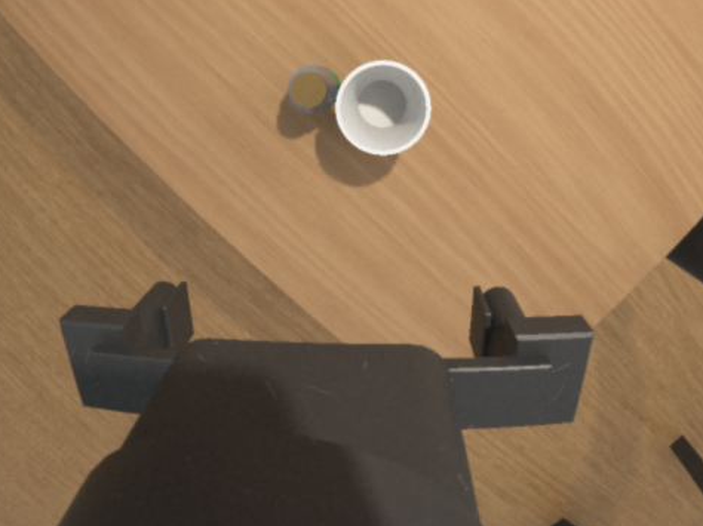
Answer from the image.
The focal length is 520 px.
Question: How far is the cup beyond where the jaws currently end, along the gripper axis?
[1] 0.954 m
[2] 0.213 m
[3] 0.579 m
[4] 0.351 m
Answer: 4

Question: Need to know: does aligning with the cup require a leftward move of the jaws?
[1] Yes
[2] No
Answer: 2

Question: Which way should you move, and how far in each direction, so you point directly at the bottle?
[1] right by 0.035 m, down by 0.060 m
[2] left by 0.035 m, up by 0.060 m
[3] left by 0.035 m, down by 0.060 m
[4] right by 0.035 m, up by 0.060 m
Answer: 2

